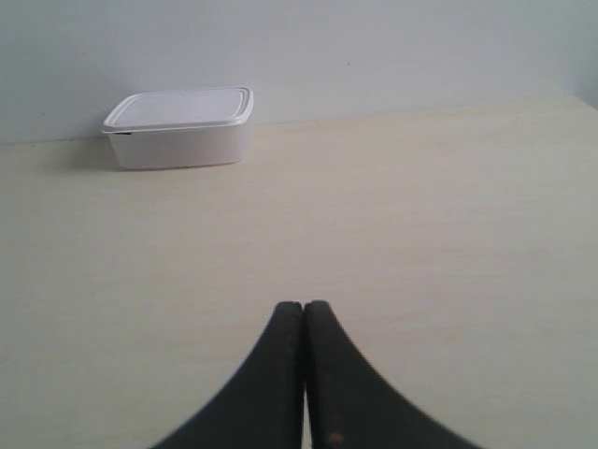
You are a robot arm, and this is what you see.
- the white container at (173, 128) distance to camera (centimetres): 58.2
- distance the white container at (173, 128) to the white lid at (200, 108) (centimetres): 5.9
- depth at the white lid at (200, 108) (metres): 0.622
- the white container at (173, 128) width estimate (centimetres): 18.2
